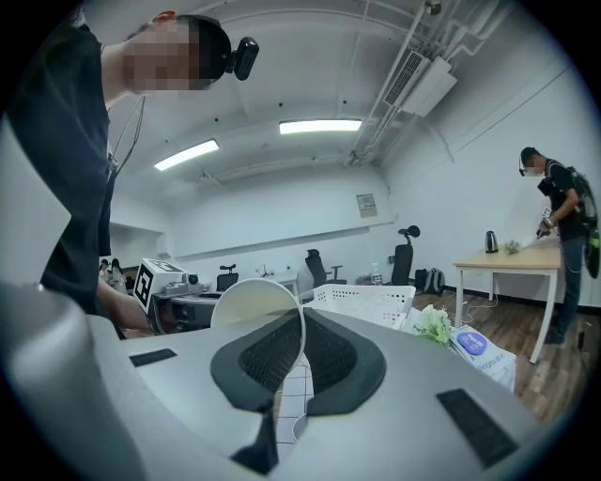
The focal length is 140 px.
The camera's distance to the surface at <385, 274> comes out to 3.06m.
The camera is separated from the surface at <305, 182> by 3.16m.
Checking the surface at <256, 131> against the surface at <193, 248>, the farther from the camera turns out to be the surface at <193, 248>.
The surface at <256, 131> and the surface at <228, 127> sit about 0.48m from each other.
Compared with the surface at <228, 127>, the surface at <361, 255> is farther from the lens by 1.30m.
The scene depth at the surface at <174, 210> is 2.99m.
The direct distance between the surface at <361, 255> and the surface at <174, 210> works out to 4.89m.
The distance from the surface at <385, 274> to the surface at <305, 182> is 2.89m.
